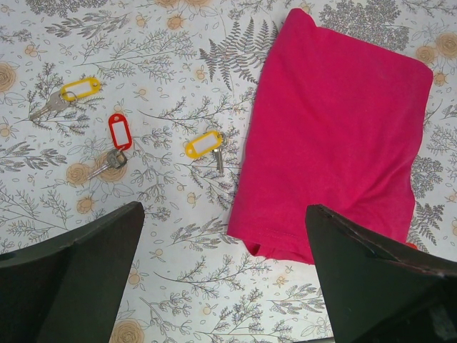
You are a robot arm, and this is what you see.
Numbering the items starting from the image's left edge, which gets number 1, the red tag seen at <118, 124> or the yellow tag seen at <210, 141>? the red tag
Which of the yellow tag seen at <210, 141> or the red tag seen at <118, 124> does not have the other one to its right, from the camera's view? the yellow tag
